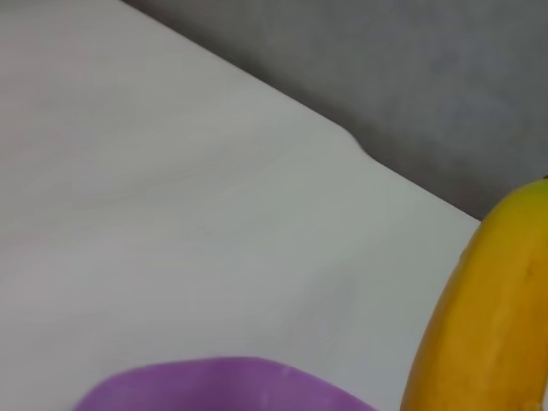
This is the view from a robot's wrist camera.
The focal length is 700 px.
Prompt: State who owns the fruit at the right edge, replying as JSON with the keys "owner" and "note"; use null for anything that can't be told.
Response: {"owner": null, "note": "The photo can't show who owns the fruit."}

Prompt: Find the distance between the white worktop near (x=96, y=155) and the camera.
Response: 60.3 centimeters

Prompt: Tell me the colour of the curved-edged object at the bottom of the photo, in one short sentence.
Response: It is purple.

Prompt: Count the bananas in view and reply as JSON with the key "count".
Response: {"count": 1}

